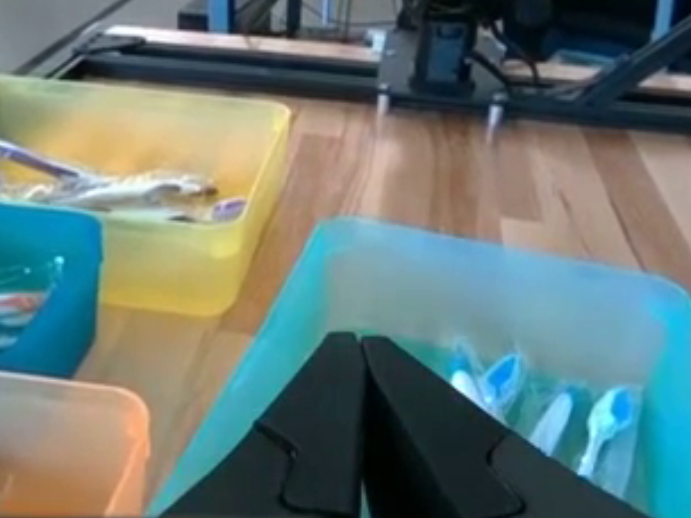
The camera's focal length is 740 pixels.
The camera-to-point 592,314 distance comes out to 396 mm.
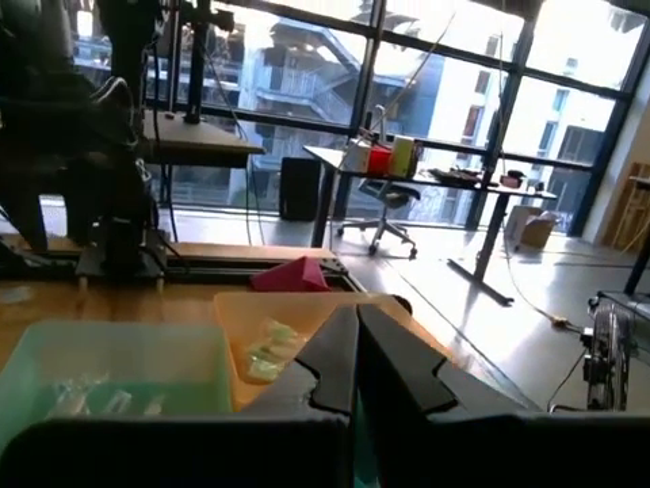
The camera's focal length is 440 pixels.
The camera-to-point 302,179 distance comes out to 3484 mm.
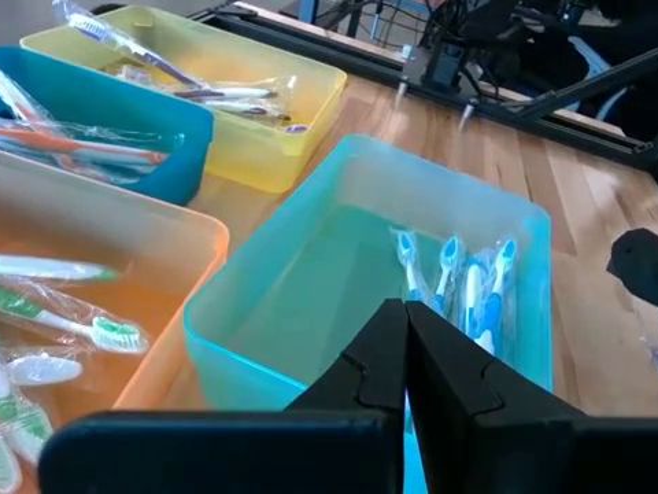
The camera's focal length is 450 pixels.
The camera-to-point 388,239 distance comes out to 408 mm.
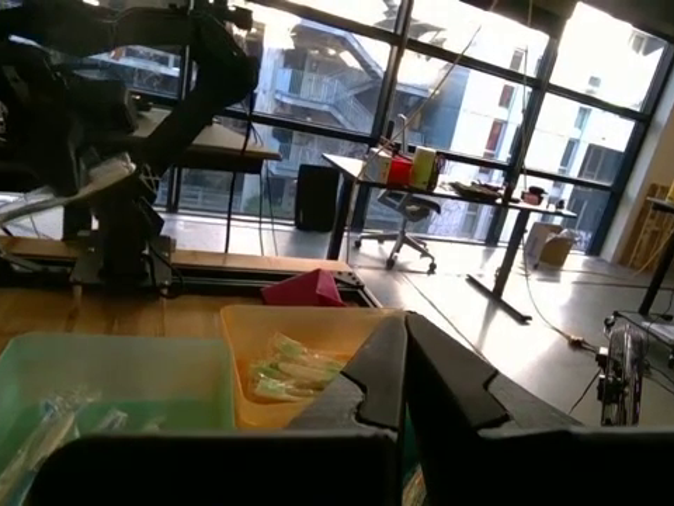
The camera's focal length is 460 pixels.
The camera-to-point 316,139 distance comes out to 3594 mm.
